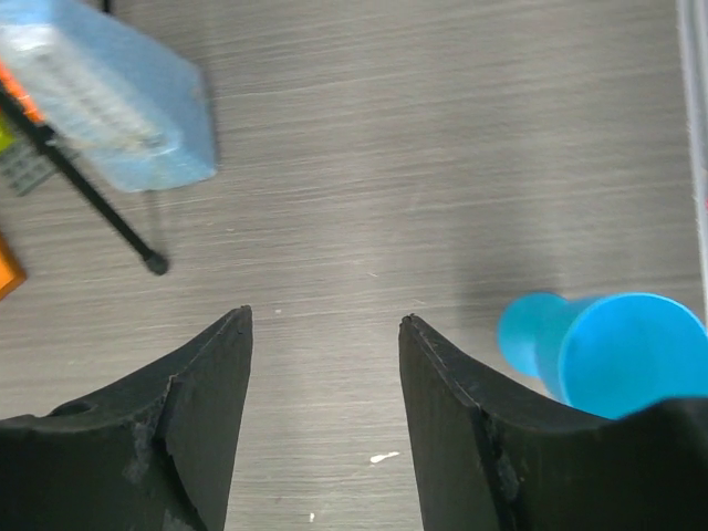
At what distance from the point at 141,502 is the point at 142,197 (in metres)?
0.45

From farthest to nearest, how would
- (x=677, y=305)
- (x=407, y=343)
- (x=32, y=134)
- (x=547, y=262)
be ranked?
(x=547, y=262)
(x=32, y=134)
(x=677, y=305)
(x=407, y=343)

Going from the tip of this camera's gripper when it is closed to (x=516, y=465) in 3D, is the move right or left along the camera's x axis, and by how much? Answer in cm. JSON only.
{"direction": "right", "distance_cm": 3.0}

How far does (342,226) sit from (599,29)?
29.0cm

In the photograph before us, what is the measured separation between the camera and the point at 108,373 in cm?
46.4

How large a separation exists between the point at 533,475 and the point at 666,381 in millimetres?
271

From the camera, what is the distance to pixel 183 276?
1.513ft

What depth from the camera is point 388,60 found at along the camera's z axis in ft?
1.48

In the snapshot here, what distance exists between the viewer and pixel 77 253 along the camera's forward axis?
471 mm

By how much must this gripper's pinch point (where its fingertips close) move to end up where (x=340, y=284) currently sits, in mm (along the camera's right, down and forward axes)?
(-3, 1, 299)

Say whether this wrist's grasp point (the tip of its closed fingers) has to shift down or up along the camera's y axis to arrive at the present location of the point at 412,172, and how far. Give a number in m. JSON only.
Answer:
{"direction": "up", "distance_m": 0.104}

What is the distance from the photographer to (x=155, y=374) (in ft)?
0.30

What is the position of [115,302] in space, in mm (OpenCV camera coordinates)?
(-239, 37, 466)

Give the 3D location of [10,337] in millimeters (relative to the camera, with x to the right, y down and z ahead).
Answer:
(-356, 75, 474)

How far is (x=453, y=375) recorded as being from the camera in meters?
0.09

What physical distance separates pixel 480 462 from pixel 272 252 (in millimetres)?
399

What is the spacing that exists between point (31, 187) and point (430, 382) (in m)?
0.52

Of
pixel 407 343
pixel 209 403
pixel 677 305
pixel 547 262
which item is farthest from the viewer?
pixel 547 262

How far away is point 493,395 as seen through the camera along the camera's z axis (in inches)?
3.31

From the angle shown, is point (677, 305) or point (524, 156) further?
point (524, 156)

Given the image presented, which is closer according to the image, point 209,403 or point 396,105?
point 209,403

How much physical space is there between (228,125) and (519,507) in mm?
458

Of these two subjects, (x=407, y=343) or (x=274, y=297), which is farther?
(x=274, y=297)

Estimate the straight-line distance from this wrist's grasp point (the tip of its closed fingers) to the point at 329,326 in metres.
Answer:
0.30

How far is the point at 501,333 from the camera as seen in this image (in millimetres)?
431

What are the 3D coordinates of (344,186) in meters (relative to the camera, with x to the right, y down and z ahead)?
(-0.009, -0.074, 0.451)

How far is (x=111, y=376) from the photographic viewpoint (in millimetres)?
464
